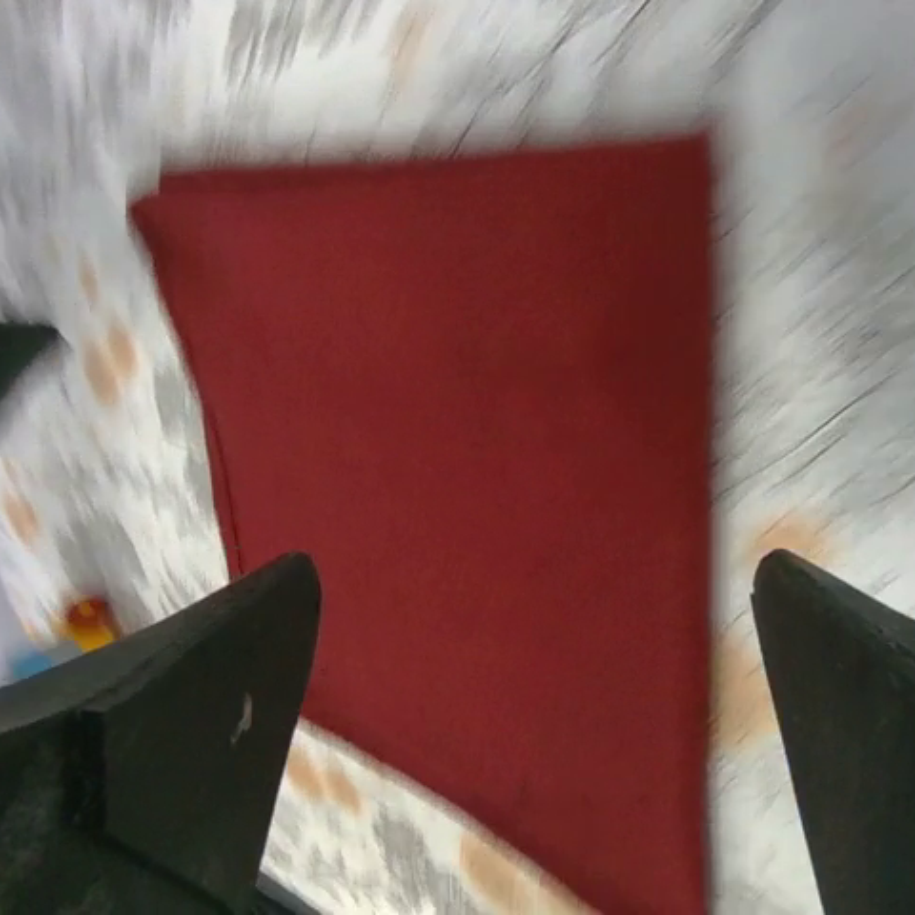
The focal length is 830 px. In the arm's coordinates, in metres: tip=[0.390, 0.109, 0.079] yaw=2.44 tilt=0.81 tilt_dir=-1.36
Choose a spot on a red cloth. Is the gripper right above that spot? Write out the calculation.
Red cloth: at (445, 313)
Going straight down, the gripper lands at: (740, 441)
Gap right in the image ≈ -0.098 m
Gap up in the image ≈ 0.018 m
Image right, in the arm's axes = (cos(yaw), sin(yaw)) = (cos(2.44), sin(2.44)) = (-0.764, 0.645)
Image up, in the arm's axes = (-sin(yaw), cos(yaw)) = (-0.645, -0.764)
Move = gap right × image right + gap up × image up = -0.098 × (-0.764, 0.645) + 0.018 × (-0.645, -0.764) = (0.063, -0.077) m
Target = tip + move = (0.390, 0.109) + (0.063, -0.077) = (0.453, 0.032) m
Distance to move = √(0.063² + (-0.077)²) = 0.099 m
Lined up (within 0.02 m)? 0.099 ≥ 0.02, so no
